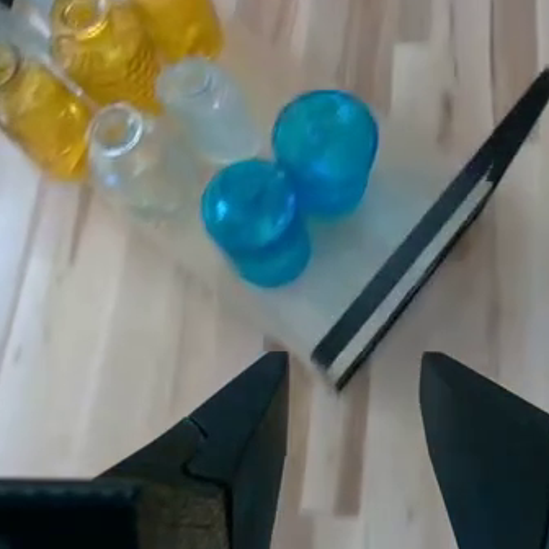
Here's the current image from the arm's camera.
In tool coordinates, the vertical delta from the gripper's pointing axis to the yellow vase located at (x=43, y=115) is 4.1cm up.
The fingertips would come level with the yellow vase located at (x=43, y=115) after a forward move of 29.5cm.
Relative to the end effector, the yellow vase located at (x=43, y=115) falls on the left.
